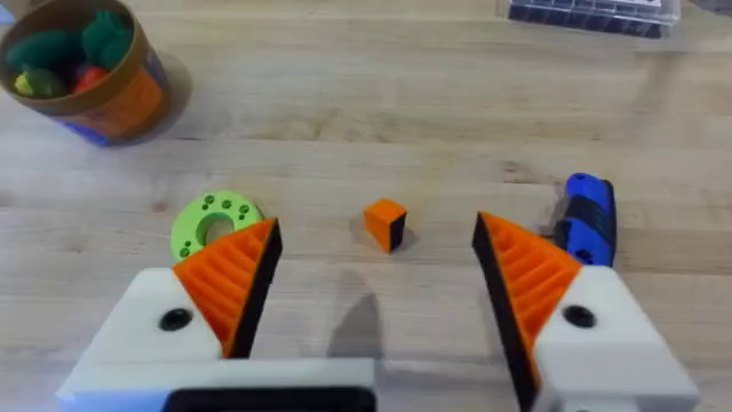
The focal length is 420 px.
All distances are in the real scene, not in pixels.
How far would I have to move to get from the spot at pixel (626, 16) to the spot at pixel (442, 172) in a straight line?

Somewhere around 0.299 m.

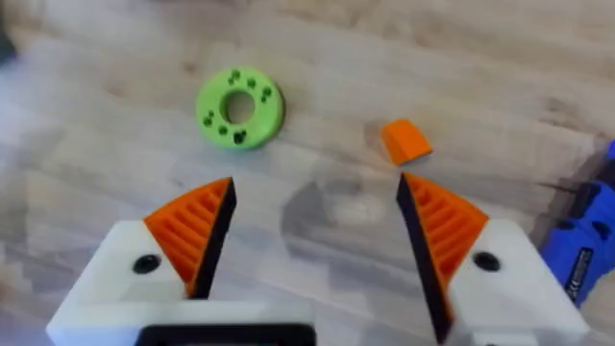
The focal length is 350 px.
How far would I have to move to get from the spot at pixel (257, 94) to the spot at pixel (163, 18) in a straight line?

Somewhere around 0.150 m.

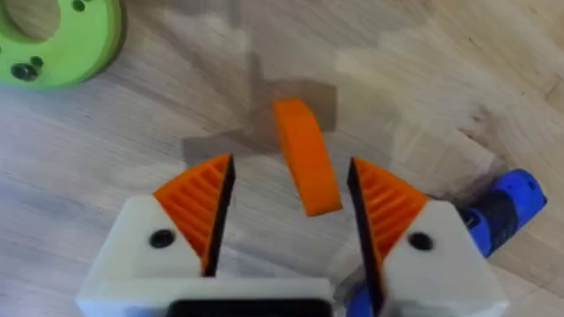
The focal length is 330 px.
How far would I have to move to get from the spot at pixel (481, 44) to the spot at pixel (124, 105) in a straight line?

Somewhere around 0.259 m.

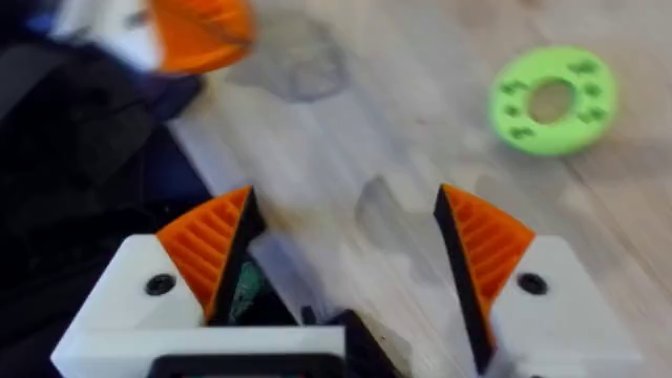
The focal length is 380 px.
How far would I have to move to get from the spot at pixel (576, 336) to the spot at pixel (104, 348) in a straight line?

Somewhere around 0.126 m.

